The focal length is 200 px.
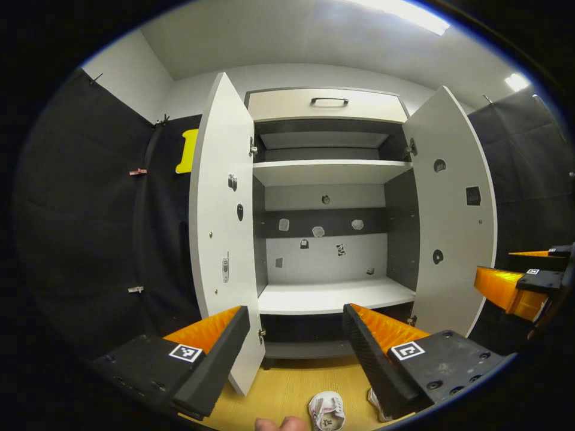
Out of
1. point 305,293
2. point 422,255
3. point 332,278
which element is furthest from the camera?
point 332,278

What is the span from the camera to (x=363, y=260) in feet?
2.42

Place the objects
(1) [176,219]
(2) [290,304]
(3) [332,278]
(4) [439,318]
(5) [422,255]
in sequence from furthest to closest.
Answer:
(1) [176,219]
(3) [332,278]
(2) [290,304]
(5) [422,255]
(4) [439,318]

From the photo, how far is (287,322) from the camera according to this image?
65.5 centimetres

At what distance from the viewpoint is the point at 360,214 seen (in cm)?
75.1

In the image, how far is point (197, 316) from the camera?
886 mm

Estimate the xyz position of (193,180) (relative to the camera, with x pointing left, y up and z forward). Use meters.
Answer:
(0.133, 0.056, 0.243)

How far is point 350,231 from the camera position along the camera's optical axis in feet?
2.46

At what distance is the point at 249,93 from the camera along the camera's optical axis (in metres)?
0.56

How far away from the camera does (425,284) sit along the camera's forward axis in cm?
39.0

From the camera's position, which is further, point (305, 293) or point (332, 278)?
point (332, 278)

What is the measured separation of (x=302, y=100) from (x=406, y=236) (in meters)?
0.62

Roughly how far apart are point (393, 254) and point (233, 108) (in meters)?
0.75

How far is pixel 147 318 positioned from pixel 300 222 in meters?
1.08

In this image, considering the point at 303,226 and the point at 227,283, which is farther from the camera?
the point at 303,226

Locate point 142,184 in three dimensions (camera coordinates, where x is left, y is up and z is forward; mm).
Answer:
(848, 206, 870)

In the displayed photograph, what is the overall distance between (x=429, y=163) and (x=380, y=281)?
520mm

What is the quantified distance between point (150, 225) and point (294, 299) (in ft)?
2.95

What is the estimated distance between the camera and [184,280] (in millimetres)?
893

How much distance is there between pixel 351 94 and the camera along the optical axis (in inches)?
20.64

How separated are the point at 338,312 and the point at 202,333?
461mm

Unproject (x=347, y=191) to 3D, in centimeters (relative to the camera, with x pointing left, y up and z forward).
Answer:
(-24.7, 11.5, 76.3)

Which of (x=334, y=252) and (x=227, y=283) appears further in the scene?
(x=334, y=252)
